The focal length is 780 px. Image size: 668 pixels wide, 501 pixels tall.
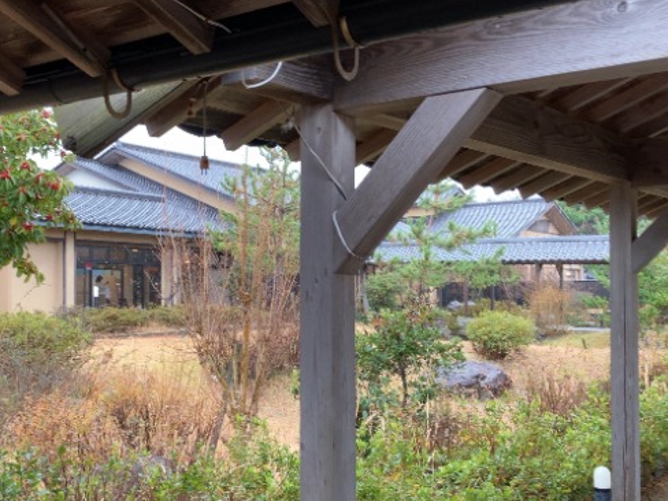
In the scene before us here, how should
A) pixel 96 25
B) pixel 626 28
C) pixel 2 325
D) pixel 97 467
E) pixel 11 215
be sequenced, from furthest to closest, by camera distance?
1. pixel 2 325
2. pixel 11 215
3. pixel 97 467
4. pixel 626 28
5. pixel 96 25

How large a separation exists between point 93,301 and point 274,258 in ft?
24.0

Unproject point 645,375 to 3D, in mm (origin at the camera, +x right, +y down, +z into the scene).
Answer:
(3728, 1511, 9614)

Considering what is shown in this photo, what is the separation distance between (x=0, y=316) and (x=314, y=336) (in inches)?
269

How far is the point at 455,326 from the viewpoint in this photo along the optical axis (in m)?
15.2

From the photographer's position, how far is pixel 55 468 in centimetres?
309

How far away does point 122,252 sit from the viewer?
573 inches

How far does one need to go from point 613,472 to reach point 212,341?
4.65 meters

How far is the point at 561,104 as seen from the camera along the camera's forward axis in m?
3.12

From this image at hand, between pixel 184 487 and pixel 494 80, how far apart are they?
2.22 metres

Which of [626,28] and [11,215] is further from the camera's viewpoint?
[11,215]

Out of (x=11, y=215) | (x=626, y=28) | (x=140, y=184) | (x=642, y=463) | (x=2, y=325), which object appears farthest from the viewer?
(x=140, y=184)

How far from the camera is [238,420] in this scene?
432 cm

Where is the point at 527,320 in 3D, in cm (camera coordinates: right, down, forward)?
(345, 127, 1422)

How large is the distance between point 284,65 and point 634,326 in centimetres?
209

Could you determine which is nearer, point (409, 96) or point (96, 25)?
point (96, 25)

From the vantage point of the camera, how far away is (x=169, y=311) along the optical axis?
12.7 meters

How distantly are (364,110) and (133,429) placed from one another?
4.16 meters

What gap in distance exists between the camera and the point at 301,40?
56.2 inches

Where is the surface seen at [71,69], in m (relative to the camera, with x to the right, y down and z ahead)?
(-0.56, -0.39, 1.67)

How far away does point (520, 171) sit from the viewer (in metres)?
4.15

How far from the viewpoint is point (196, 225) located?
51.2 ft

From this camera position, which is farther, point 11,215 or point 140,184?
point 140,184
